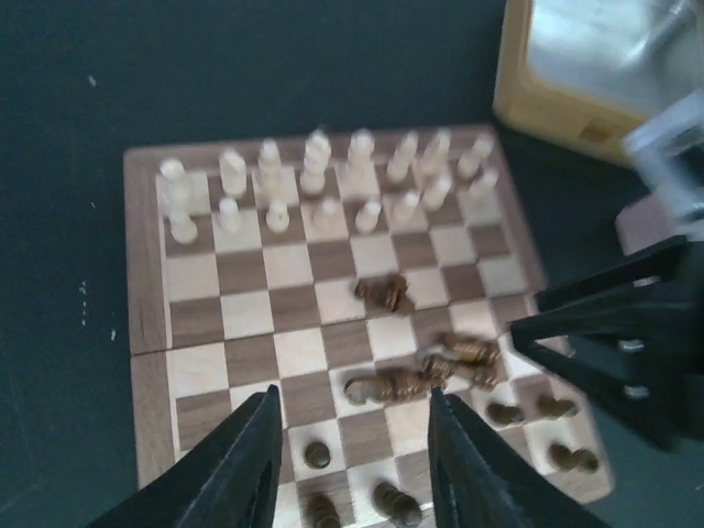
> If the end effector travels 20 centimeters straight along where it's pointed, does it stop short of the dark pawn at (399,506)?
nope
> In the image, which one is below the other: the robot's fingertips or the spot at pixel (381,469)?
the spot at pixel (381,469)
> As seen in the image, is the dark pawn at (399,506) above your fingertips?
nope
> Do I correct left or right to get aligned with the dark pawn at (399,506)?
right
